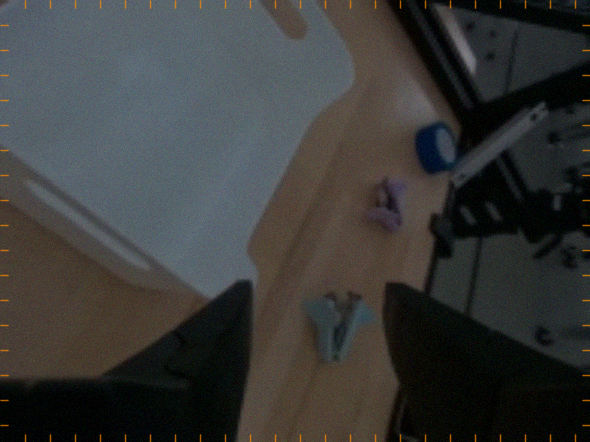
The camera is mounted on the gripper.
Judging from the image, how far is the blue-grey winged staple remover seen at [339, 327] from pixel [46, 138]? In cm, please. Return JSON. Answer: {"result_cm": 23.4}
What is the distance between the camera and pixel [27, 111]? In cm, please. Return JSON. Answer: {"result_cm": 19.7}
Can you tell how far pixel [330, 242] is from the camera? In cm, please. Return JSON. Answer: {"result_cm": 34.6}
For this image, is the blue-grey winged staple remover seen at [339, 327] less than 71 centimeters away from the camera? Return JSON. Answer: {"result": true}
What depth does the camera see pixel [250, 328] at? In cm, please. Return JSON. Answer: {"result_cm": 9.6}
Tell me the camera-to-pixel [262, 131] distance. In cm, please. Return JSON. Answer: {"result_cm": 30.3}
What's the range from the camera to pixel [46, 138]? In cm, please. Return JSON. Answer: {"result_cm": 20.1}
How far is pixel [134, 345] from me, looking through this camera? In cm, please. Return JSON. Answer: {"result_cm": 21.6}
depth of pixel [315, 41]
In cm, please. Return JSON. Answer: {"result_cm": 26.5}
